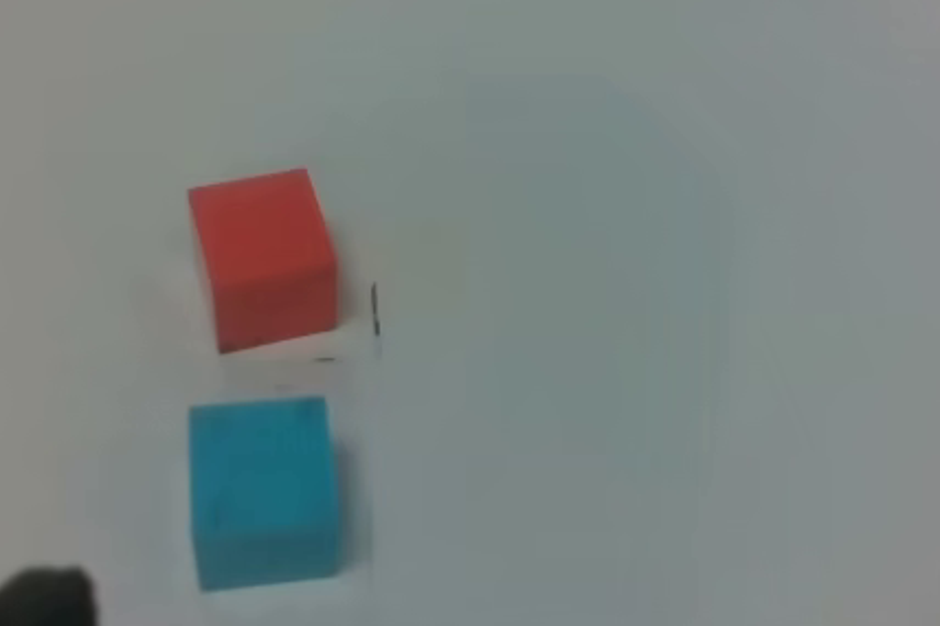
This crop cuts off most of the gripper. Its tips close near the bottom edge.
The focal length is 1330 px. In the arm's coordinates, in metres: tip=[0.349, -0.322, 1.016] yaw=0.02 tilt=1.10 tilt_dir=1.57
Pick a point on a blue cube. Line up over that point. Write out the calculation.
Blue cube: pixel (269, 510)
Spot straight below the gripper: below the image
Error right in the image: about -0.039 m
Error up in the image: about 0.138 m
Image right, in the arm's axes = (cos(yaw), sin(yaw)) = (cos(0.02), sin(0.02)) = (1.000, 0.020)
Image up, in the arm's axes = (-sin(yaw), cos(yaw)) = (-0.020, 1.000)
Move = error right * image right + error up * image up = -0.039 * (1.000, 0.020) + 0.138 * (-0.020, 1.000) = (-0.042, 0.137) m
Target = tip + move = (0.349, -0.322) + (-0.042, 0.137) = (0.307, -0.185) m
Distance to move = sqrt((-0.042)^2 + 0.137^2) = 0.143 m
Lined up before the move (within 0.02 m)? 0.143 >= 0.02, so no
